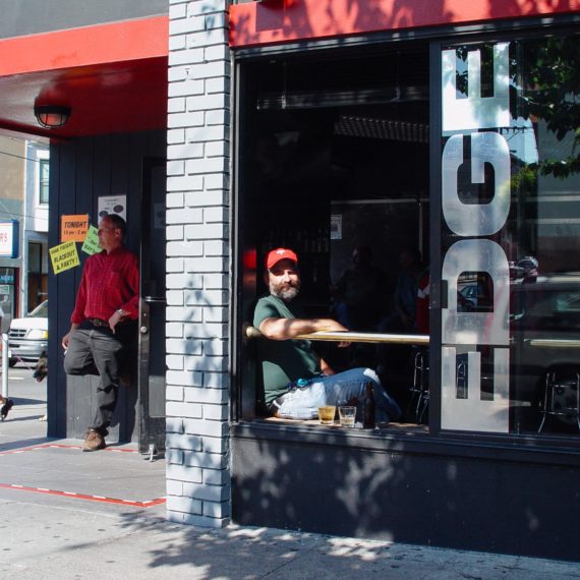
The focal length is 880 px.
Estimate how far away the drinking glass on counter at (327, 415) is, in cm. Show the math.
Edge pixels: (327, 405), (327, 424)
Actual span ≈ 12.7 cm
Span in the image = 424 - 405 = 19 px
Depth = focal length * actual span / span in the image = 880 * 12.7 / 19 = 588.2 cm
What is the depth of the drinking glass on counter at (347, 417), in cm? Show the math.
Edge pixels: (347, 406), (347, 427)
Actual span ≈ 13.7 cm
Span in the image = 427 - 406 = 21 px
Depth = focal length * actual span / span in the image = 880 * 13.7 / 21 = 574.1 cm
